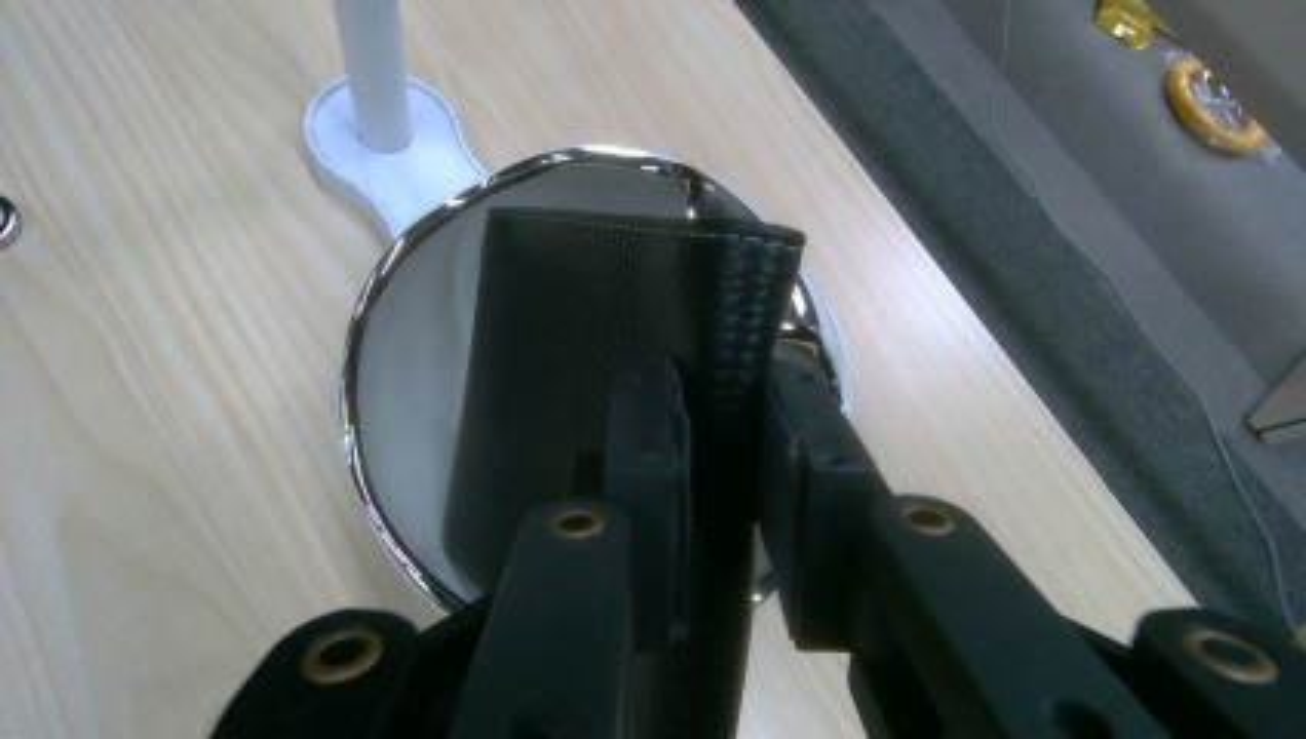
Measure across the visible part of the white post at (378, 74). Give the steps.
Real size ≈ 1.9 cm
Edges: (349, 77), (404, 72)
Apparent size = √((404 − 349)² + (77 − 72)²) = 55 px
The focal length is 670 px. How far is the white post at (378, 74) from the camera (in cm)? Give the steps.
Distance = focal length × real size ÷ apparent size = 670 × 1.9 ÷ 55 = 23.1 cm
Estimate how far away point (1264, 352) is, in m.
1.47
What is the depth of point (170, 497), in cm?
21.0
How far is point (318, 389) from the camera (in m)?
0.23
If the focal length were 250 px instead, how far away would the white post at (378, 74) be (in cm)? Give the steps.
Distance = focal length × real size ÷ apparent size = 250 × 1.9 ÷ 55 = 8.6 cm
